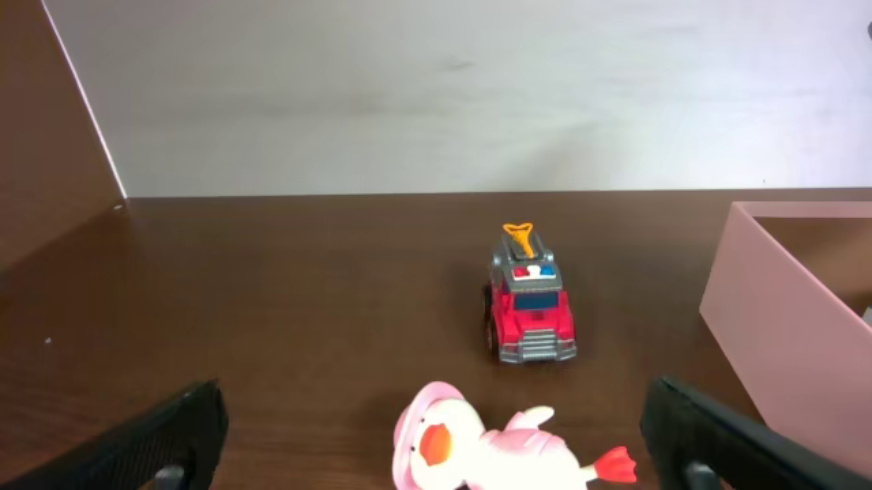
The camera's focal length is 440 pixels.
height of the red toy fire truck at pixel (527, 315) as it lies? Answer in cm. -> Its top is 7 cm up.
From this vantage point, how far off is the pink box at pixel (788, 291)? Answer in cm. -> Estimated at 26 cm.
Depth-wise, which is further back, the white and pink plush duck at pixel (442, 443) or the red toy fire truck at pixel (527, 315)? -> The red toy fire truck lies farther out.
